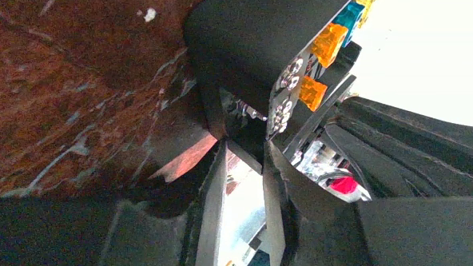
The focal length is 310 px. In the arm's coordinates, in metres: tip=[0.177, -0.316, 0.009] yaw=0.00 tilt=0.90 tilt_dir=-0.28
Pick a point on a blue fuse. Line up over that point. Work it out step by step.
Blue fuse: pixel (348, 18)
Going straight down, the gripper lands at: (232, 143)
Gap right in the picture ≈ 0.047 m
Gap up in the picture ≈ 0.057 m
Picture right, in the arm's axes = (cos(yaw), sin(yaw)) = (cos(0.00), sin(0.00)) = (1.000, 0.000)
Picture up, in the arm's axes = (-sin(yaw), cos(yaw)) = (0.000, 1.000)
Move = gap right · picture right + gap up · picture up = 0.047 · (1.000, 0.000) + 0.057 · (0.000, 1.000) = (0.047, 0.057) m
Target = tip + move = (0.177, -0.316) + (0.047, 0.057) = (0.224, -0.259) m
Length of the move = √(0.047² + 0.057²) = 0.074 m
Already lined up (within 0.02 m)? 0.074 ≥ 0.02, so no
